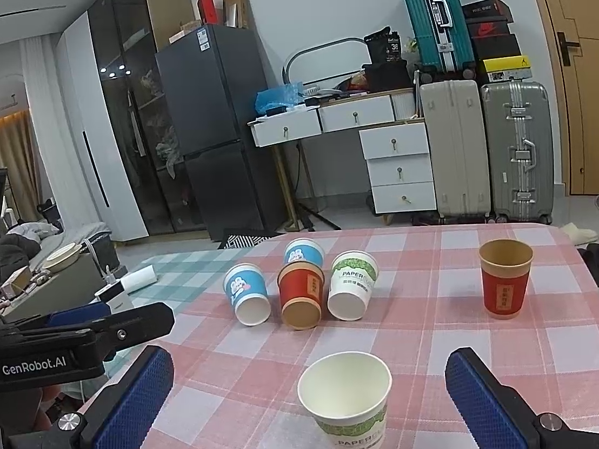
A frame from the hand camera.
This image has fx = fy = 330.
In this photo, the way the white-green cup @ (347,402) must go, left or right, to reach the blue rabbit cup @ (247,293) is left.
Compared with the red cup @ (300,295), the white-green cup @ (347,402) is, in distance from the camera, closer.
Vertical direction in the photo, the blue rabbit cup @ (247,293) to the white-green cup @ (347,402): down.
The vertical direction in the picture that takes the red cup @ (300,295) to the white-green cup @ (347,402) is down.
